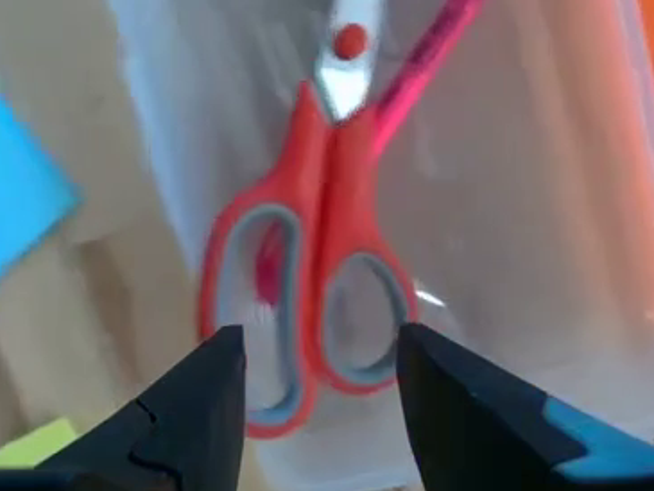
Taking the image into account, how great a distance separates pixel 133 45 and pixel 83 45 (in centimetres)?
1.7

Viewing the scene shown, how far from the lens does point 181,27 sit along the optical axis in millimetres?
184

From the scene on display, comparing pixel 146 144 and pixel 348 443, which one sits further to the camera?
pixel 348 443

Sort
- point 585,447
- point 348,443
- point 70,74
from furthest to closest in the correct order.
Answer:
1. point 348,443
2. point 70,74
3. point 585,447

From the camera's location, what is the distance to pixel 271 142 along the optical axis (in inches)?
7.51

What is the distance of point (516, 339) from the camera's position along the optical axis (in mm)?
202

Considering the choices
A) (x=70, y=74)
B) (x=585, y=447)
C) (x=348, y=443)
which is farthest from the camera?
(x=348, y=443)

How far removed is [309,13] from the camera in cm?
18.3

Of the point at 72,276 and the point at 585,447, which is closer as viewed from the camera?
the point at 585,447

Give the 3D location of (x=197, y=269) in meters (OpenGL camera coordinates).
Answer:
(-0.045, -0.008, -0.199)

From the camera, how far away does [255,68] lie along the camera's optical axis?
0.187 m

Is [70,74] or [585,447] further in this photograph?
[70,74]

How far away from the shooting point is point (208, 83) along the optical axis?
0.614ft

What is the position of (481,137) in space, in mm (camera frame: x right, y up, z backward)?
(48, 34, -190)

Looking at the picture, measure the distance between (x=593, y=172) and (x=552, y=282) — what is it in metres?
0.037

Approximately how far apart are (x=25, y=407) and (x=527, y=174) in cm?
19.7

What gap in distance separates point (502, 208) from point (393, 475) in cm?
10.3

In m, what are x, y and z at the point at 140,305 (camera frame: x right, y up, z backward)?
(-0.066, -0.021, -0.201)

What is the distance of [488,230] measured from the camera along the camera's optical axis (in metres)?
0.195

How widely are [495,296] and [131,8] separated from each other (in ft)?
0.500

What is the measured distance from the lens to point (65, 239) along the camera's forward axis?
0.196 metres

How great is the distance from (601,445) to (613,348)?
15.4 centimetres

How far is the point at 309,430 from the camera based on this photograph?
0.210m
